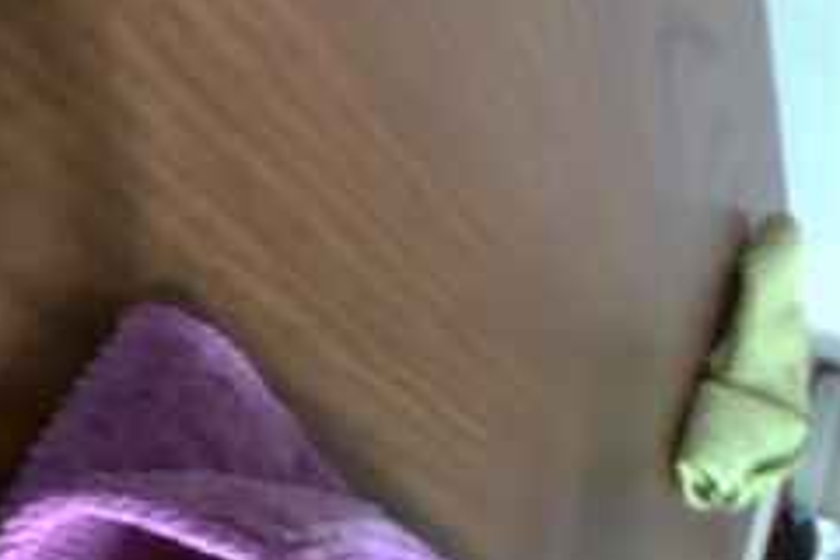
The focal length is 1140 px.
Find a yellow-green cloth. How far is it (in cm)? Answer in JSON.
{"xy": [743, 446], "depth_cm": 62.3}
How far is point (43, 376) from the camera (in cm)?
15.0
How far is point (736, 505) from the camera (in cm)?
66.1
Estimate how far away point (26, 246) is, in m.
0.14
